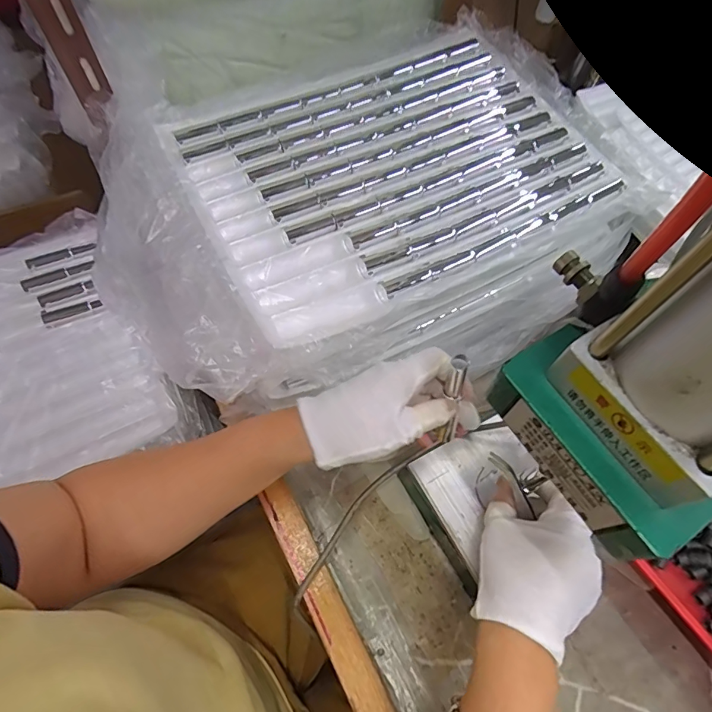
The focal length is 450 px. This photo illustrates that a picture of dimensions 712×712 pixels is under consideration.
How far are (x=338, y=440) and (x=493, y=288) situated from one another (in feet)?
0.829

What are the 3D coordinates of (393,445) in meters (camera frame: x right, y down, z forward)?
(0.026, 0.062, 0.309)

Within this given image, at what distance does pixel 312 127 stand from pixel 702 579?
0.570m

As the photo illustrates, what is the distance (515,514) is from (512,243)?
0.798ft

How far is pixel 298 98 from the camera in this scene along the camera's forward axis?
50.4 centimetres

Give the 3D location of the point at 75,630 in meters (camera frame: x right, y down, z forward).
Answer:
(-0.140, 0.137, 0.223)

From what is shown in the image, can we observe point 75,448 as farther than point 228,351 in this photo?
Yes

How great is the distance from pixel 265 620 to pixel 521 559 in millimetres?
293

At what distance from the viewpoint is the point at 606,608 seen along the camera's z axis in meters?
0.390

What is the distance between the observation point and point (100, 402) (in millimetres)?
434

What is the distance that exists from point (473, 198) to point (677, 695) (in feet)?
1.535

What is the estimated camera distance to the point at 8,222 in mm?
572

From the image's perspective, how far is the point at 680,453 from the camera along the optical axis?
0.167m

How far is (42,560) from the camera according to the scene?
0.873 feet

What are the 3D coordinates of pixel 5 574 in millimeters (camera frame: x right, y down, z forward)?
(-185, 116, 236)

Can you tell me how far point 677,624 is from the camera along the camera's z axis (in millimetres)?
390

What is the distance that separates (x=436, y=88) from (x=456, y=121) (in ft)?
0.191

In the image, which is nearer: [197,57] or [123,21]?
[123,21]

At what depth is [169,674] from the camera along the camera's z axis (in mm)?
255

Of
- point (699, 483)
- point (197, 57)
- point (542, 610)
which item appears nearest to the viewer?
point (699, 483)

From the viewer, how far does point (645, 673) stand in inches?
14.57

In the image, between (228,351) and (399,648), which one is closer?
(228,351)

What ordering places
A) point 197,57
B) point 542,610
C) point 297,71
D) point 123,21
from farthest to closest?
point 297,71
point 197,57
point 123,21
point 542,610
